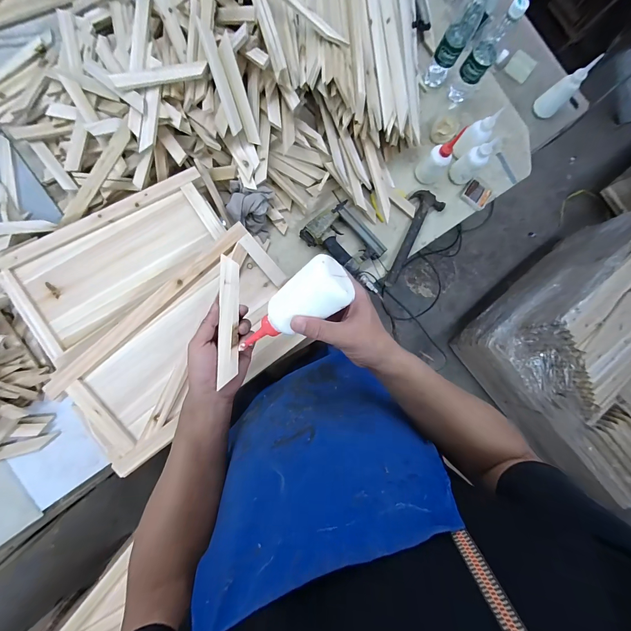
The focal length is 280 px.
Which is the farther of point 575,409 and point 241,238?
point 575,409

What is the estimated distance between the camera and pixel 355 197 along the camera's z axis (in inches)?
28.33

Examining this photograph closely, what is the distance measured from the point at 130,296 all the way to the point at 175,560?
1.599ft

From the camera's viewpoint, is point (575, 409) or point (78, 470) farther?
point (575, 409)

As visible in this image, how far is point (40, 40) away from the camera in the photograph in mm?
661

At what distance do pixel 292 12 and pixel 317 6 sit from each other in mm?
61

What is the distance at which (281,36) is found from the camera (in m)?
0.639

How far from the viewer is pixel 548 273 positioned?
50.53 inches

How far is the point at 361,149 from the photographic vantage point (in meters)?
0.714

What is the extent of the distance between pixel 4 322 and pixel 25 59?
0.609m

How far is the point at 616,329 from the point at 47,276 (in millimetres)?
1673

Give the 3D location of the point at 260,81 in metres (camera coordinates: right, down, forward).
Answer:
(-0.123, -0.518, 0.625)

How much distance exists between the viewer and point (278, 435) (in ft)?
1.093

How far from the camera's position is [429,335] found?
1.397 m

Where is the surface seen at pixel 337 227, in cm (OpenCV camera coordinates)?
(5.8, -23.4, 75.2)

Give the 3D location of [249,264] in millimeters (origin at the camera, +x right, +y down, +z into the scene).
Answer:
(-130, -101, 553)

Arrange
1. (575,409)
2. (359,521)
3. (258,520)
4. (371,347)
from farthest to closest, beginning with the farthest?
1. (575,409)
2. (371,347)
3. (258,520)
4. (359,521)

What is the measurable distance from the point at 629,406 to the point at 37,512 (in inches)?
78.42

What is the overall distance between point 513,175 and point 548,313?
0.532 metres

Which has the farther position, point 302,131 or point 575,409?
point 575,409

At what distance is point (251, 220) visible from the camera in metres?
0.695

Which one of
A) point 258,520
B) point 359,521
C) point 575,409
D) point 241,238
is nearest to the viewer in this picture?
point 359,521

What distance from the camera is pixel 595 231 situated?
133.3 centimetres
